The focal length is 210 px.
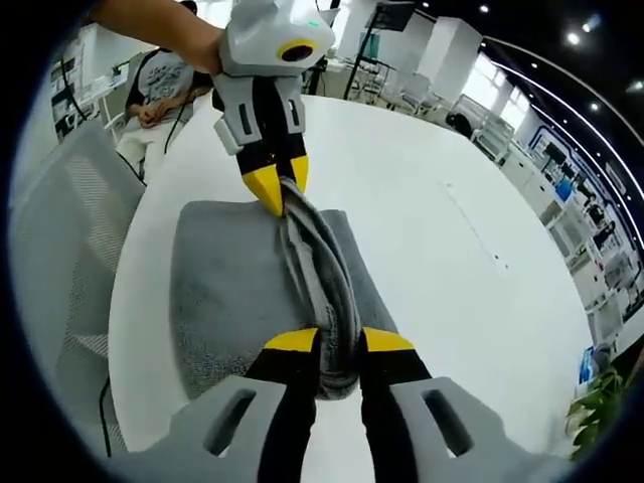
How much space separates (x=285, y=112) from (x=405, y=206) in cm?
24.2

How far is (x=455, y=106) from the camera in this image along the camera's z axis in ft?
7.077

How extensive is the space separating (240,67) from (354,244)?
21.4 cm

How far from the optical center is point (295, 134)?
187 millimetres

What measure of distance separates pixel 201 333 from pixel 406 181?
0.401m

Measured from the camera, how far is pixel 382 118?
62.9 cm

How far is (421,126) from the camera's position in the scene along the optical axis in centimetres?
71.7

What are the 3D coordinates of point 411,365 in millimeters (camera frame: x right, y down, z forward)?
(30, 50, 68)

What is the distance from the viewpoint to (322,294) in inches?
5.75

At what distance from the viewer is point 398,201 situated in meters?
0.342

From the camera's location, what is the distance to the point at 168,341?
13.8 centimetres

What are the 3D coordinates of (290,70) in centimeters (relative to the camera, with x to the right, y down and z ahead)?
(-3.7, -14.5, 14.1)

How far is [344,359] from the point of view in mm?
112

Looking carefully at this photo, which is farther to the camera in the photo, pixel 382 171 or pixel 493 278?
pixel 382 171

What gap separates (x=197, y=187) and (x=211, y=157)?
83mm

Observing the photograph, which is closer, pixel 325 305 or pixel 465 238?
pixel 325 305

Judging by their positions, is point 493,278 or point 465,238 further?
point 465,238
